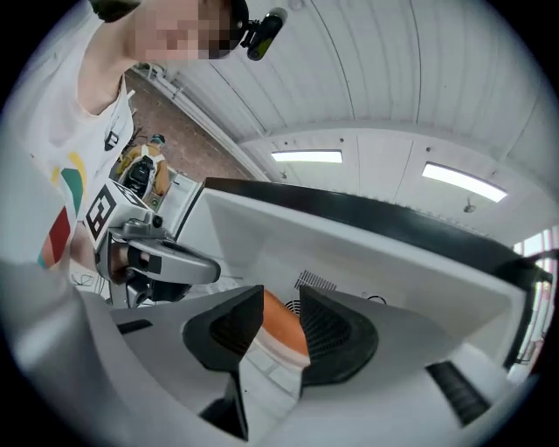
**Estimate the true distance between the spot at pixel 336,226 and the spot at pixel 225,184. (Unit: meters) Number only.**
0.16

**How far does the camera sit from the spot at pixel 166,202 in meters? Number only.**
1.42

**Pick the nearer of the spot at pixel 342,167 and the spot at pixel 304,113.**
spot at pixel 304,113

